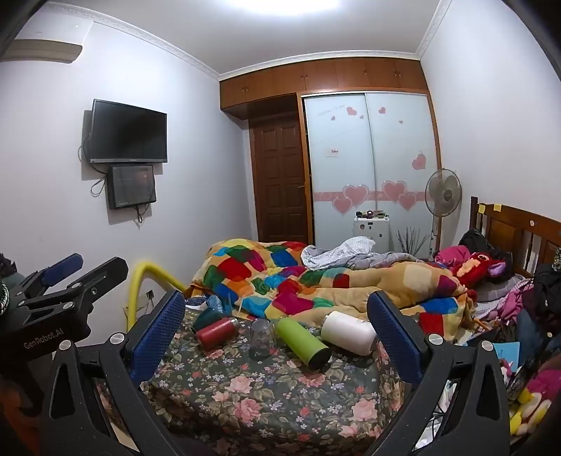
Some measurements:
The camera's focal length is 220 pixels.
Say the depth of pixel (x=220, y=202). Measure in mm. About 2525 mm
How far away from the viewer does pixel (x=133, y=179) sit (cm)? About 126.6 cm
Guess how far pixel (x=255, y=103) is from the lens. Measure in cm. About 238.4 cm
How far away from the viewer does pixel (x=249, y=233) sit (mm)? About 3270 mm
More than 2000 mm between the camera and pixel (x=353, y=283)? Nope
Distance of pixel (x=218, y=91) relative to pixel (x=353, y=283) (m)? About 2.764 m
